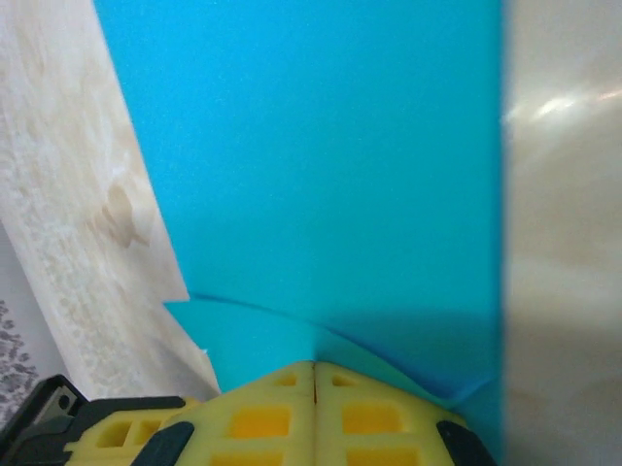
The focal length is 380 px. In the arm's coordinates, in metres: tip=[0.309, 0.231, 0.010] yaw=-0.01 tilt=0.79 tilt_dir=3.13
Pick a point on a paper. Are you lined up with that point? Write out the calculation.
Paper: pixel (321, 175)
Going straight down, the gripper lands at: (319, 376)
Gap right in the picture ≈ 0.000 m
Gap up in the picture ≈ 0.051 m
Picture right, in the arm's axes = (cos(yaw), sin(yaw)) = (cos(-0.01), sin(-0.01)) = (1.000, -0.010)
Picture up, in the arm's axes = (-sin(yaw), cos(yaw)) = (0.010, 1.000)
Move = gap right × picture right + gap up × picture up = 0.000 × (1.000, -0.010) + 0.051 × (0.010, 1.000) = (0.001, 0.051) m
Goal = tip + move = (0.309, 0.231) + (0.001, 0.051) = (0.310, 0.282) m
Length of the move = √(0.001² + 0.051²) = 0.051 m
Lined up (within 0.02 m)? 0.051 ≥ 0.02, so no
